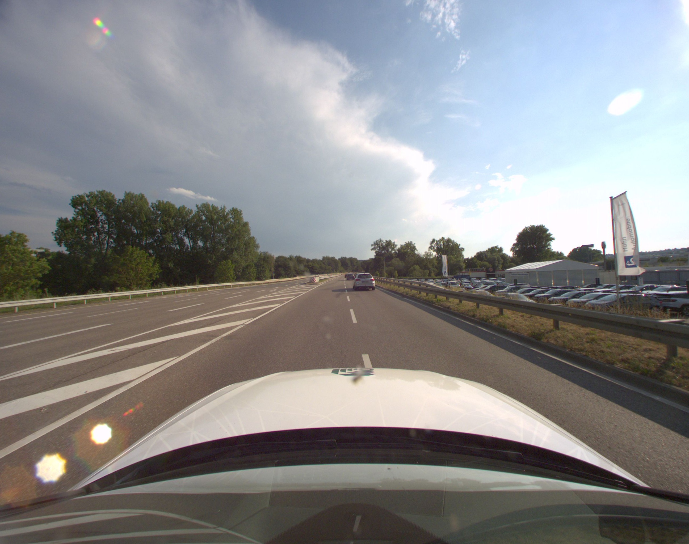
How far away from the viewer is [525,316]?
734 centimetres

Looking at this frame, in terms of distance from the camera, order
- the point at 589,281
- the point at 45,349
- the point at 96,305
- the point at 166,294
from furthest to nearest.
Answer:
the point at 589,281, the point at 166,294, the point at 96,305, the point at 45,349

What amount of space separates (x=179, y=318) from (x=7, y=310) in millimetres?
16153

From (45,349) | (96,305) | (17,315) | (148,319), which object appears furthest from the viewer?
(96,305)

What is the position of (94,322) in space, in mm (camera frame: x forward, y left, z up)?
(10090, 9987, -2015)

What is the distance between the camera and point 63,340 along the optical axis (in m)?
6.80

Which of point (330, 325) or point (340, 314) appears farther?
point (340, 314)

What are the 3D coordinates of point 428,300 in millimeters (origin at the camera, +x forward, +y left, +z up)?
(12254, -3780, -1403)

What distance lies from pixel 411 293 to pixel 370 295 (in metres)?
2.74

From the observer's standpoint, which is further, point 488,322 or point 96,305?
point 96,305

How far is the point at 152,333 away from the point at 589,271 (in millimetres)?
61568

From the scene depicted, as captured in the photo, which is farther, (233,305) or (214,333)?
(233,305)

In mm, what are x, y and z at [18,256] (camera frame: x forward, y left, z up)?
(24447, 31352, 1306)

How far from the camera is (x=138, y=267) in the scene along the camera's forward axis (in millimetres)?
38809

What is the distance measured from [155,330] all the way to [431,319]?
8220 mm

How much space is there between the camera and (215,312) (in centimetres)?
1090

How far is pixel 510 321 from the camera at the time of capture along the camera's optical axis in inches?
267

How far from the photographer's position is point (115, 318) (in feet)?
36.1

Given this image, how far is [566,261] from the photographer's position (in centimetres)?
4609

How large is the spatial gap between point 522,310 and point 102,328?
12.4 meters

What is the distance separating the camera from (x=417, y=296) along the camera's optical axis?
14.3 meters

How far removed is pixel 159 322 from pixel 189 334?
11.5 feet

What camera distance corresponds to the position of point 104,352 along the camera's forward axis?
17.0 feet
